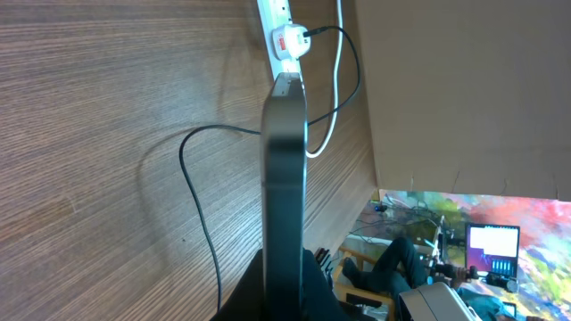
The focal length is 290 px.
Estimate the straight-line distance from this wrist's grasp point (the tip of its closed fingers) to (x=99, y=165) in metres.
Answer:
0.258

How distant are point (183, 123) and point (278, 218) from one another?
0.321m

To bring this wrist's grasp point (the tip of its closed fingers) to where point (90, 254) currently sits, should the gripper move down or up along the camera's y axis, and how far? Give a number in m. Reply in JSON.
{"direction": "down", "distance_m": 0.055}

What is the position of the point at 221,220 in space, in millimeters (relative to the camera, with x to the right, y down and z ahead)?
(-90, 83, 406)

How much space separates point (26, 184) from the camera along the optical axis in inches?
9.21

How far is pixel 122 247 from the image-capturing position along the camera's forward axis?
0.297m

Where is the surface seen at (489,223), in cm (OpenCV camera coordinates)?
(154.4, 46.8, 217.1)

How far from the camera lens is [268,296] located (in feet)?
0.214

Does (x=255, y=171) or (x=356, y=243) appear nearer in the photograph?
(x=255, y=171)

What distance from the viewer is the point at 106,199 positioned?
11.17 inches

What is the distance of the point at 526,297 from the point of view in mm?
2200

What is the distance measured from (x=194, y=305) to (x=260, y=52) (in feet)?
1.250

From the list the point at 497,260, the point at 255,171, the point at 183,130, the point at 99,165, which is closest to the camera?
the point at 99,165

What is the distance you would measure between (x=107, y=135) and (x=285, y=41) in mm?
280

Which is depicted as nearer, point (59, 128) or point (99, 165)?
point (59, 128)

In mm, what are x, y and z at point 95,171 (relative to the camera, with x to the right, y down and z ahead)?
(-182, 10, 275)

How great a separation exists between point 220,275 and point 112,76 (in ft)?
0.938

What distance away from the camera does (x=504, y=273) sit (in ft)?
6.911

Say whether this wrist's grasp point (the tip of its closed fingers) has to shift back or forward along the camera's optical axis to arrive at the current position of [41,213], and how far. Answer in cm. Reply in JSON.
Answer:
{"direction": "forward", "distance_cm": 14.7}

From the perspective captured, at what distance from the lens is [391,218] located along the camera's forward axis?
2303 mm

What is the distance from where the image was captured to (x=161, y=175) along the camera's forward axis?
33.0cm

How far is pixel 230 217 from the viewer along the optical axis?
42.0cm

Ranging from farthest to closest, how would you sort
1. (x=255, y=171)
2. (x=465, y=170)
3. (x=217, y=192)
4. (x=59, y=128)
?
1. (x=465, y=170)
2. (x=255, y=171)
3. (x=217, y=192)
4. (x=59, y=128)

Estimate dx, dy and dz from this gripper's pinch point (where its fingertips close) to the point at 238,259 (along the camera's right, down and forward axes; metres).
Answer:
(-0.070, 0.114, 0.342)

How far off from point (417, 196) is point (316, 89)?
2037mm

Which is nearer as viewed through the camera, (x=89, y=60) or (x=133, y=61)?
(x=89, y=60)

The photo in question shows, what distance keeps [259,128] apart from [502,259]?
7.962ft
